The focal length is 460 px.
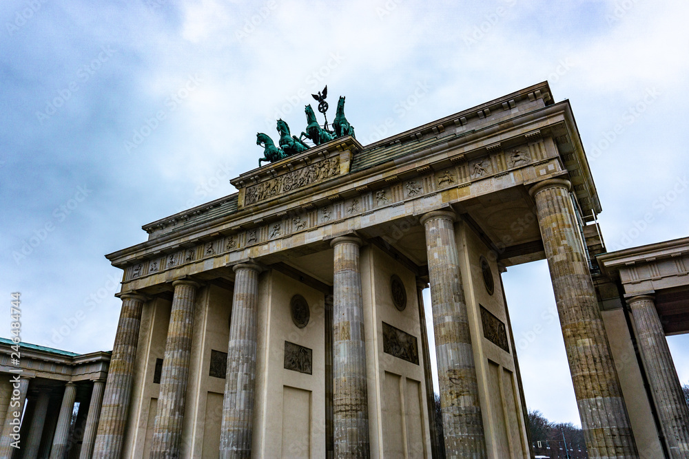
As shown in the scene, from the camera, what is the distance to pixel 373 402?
1620 centimetres

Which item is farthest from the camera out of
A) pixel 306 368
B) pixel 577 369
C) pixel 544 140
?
pixel 306 368

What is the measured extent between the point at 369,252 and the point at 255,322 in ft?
19.2

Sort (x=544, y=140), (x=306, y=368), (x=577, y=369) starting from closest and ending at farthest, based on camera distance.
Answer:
(x=577, y=369), (x=544, y=140), (x=306, y=368)

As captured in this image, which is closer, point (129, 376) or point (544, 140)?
point (544, 140)

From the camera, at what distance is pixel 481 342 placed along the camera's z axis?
51.7 feet

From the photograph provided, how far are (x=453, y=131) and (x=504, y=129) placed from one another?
11.0 feet

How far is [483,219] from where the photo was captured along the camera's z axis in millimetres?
18531

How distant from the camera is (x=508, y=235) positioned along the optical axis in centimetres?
2031

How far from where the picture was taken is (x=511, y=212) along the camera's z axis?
18219mm

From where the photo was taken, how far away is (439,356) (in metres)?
14.6

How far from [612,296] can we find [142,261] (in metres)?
21.9

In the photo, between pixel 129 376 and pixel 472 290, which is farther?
pixel 129 376

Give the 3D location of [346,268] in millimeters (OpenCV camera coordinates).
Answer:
(66, 1477, 17781)

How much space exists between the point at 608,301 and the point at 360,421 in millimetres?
9872

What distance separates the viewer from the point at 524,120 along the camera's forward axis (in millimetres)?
15648

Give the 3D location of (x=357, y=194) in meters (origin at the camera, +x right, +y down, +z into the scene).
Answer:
(0.54, -1.41, 18.61)

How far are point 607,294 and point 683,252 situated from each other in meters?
3.00

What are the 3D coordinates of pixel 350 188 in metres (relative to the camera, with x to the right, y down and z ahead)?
(0.23, -1.62, 18.48)

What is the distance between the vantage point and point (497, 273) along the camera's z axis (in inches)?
828

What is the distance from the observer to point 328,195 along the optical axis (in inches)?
746

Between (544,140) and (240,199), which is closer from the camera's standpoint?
(544,140)

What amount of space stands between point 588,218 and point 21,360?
2969 centimetres
